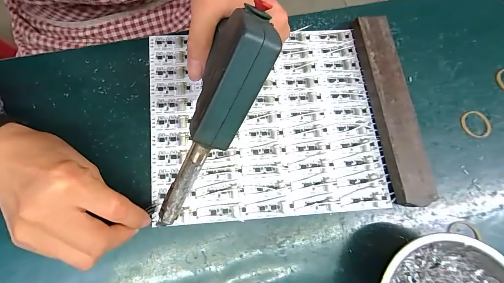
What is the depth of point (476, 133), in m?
0.288
